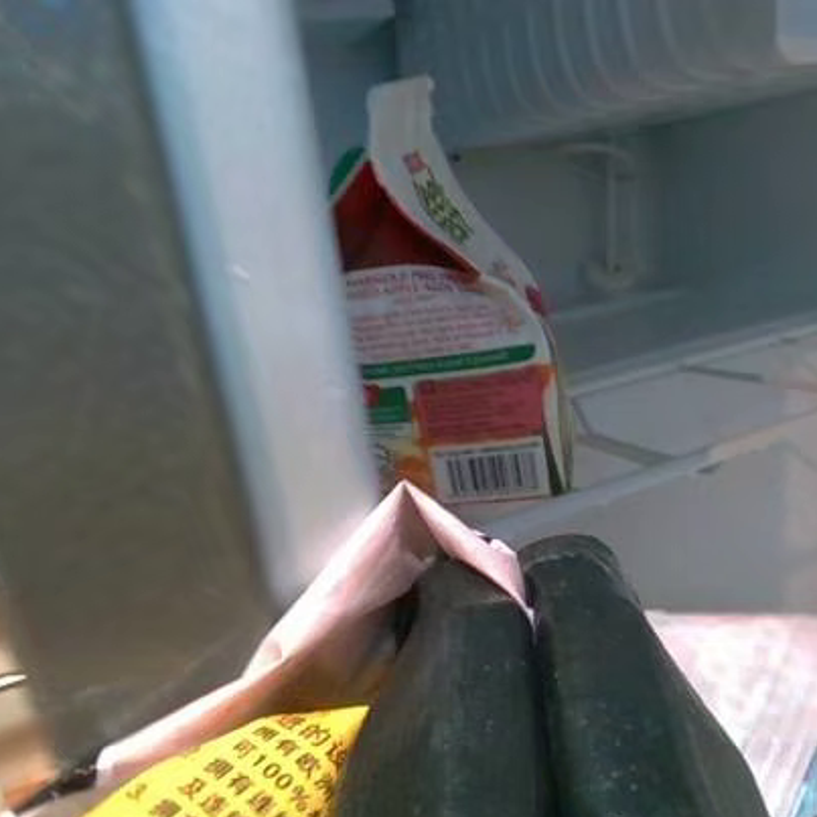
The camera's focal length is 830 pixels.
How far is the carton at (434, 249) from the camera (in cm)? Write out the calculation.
Actual size ≈ 9.4 cm
Edge pixels: (399, 79), (487, 502)
Apparent size = √((487 - 399)² + (502 - 79)²) = 432 px
Distance from the camera = focal length × actual size / apparent size = 830 × 9.4 / 432 = 18.1 cm
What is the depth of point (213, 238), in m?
0.084
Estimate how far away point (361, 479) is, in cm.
9.8
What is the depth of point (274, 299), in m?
0.089
